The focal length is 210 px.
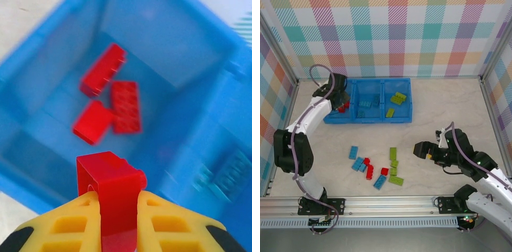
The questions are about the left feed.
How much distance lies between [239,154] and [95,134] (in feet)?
0.688

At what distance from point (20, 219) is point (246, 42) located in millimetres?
291

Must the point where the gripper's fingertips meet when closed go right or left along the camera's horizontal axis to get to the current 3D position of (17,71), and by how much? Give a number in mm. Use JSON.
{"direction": "left", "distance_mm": 71}

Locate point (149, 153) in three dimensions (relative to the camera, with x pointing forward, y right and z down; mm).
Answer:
(218, 24, 28)

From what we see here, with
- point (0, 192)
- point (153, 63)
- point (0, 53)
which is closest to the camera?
point (0, 192)

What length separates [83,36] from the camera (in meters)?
0.217

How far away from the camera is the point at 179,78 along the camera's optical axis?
10.90 inches

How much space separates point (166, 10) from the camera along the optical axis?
0.203 m

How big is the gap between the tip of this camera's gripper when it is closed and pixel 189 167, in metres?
0.085

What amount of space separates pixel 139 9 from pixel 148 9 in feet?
0.035

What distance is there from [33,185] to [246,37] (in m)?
0.384

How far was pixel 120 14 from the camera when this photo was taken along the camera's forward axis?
9.23 inches

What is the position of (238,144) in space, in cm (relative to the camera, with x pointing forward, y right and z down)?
(31.5, 16.9, 2.8)

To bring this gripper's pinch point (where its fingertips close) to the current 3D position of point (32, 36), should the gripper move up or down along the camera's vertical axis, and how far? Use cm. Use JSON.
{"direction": "up", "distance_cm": 9.8}

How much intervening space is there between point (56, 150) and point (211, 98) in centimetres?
17.1

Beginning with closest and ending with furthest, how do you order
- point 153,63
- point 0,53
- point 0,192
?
point 0,192
point 0,53
point 153,63

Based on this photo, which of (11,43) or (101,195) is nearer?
(101,195)

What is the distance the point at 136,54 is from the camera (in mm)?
281

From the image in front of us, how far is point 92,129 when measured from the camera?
21.8cm

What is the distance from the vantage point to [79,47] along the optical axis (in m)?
0.228

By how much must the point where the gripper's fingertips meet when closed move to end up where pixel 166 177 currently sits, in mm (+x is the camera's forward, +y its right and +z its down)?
(61, 33, 2)

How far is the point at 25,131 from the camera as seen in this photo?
227 millimetres

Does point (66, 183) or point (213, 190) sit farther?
point (213, 190)

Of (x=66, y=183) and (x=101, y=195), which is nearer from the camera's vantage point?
(x=101, y=195)

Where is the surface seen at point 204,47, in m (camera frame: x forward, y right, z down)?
(0.215, 0.081, -0.081)

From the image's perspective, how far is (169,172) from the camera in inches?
6.09

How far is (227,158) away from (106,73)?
0.671ft
